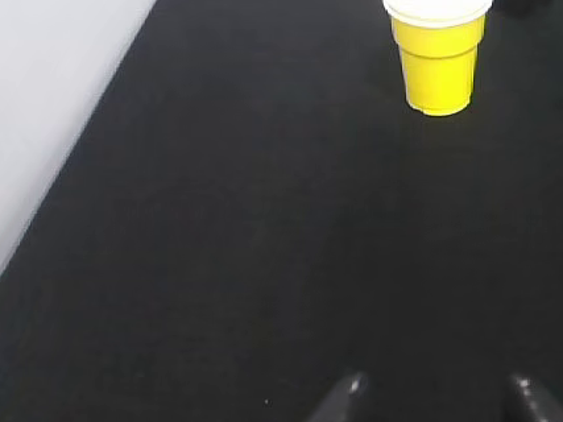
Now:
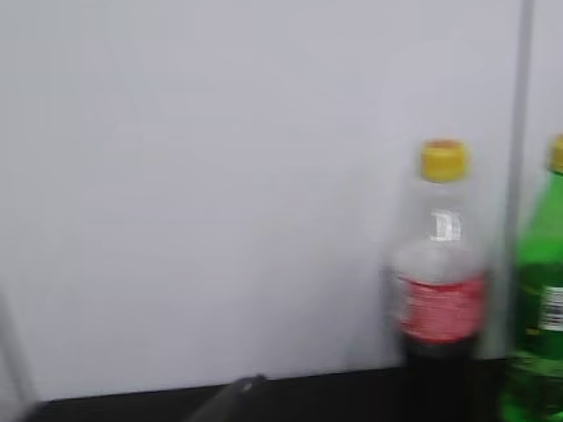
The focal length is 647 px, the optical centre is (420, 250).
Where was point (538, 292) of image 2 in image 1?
out of view
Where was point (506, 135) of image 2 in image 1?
out of view
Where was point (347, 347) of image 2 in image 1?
out of view
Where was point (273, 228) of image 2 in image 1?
out of view
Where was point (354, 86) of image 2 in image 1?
out of view
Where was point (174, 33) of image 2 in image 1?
out of view
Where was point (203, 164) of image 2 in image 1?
out of view
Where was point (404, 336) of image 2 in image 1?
out of view
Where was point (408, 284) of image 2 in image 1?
out of view
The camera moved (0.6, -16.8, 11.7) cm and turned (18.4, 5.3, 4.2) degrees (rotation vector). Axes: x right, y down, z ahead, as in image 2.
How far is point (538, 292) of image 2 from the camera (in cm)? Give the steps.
Same point in image 1: out of view, so can't triangulate
Depth ≈ 42.1 cm
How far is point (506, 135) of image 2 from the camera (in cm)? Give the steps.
Same point in image 1: out of view, so can't triangulate
Depth ≈ 48.2 cm
